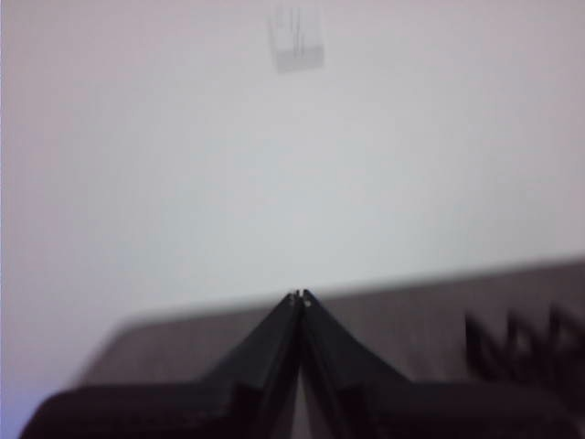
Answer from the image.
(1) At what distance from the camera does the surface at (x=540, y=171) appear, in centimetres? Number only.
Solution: 79.9
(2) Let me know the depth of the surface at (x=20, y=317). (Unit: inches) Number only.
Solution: 31.0
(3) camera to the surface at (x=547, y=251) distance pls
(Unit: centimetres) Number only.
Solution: 84.4
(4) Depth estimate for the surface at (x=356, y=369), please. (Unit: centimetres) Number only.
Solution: 8.4
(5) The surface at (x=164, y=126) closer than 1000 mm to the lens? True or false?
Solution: True
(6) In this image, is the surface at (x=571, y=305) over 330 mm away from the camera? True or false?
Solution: True
